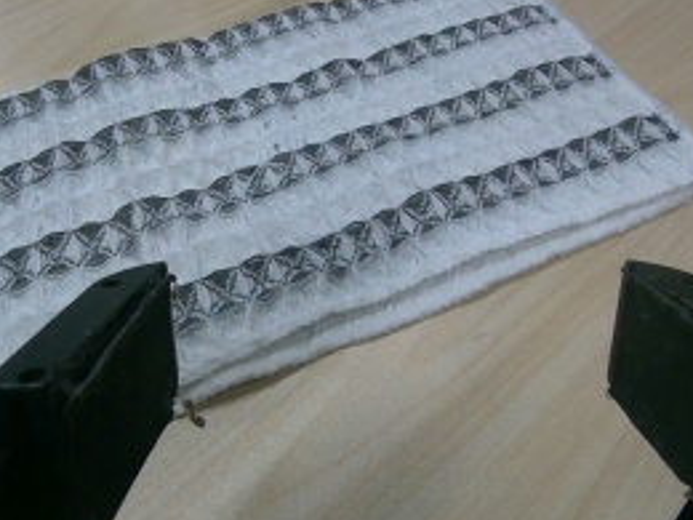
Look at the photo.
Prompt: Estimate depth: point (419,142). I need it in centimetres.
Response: 18.6 cm from the camera.

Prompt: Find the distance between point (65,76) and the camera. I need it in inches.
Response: Close to 8.4 in.

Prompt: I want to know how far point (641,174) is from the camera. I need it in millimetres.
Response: Point (641,174) sits about 181 mm away.

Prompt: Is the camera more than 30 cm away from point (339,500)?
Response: nope

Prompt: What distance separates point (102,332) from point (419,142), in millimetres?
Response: It comes to 132 mm.

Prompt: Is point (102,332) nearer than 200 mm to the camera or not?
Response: yep

